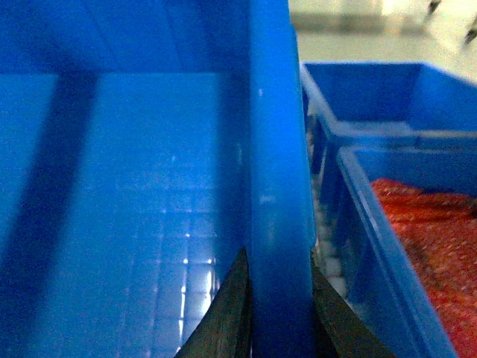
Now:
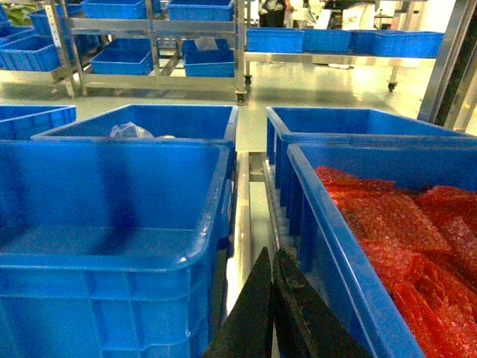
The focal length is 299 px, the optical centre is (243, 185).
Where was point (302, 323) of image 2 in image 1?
on the gripper
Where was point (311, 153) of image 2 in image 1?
[369, 161]
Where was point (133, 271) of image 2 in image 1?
out of view
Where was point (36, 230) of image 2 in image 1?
hidden
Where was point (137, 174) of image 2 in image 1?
hidden
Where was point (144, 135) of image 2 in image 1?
hidden
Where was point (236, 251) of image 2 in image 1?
hidden
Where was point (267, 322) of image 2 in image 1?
on the gripper
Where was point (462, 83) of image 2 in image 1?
out of view
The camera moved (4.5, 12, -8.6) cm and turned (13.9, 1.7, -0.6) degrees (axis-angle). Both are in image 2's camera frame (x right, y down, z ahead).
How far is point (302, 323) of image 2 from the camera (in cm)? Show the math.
Match in image 1: it moves with the camera, so can't triangulate
Depth ~ 6.9 cm
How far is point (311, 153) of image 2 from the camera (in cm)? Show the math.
Match in image 1: (369, 161)
Lens distortion: small
With the camera's turn undone = (369, 161) rotated by (-13.9, -1.7, 0.6) degrees = (360, 235)
Shift in y = 235 - 153 = 82 px
Pixels from centre = 235 - 185 = 50 px
Depth = (focal length * move down - pixels from centre * move ahead) / shift = (299 * 12 - 50 * (-8.6)) / 82 = (3588 - (-430)) / 82 = 4018 / 82 = 49.0 cm
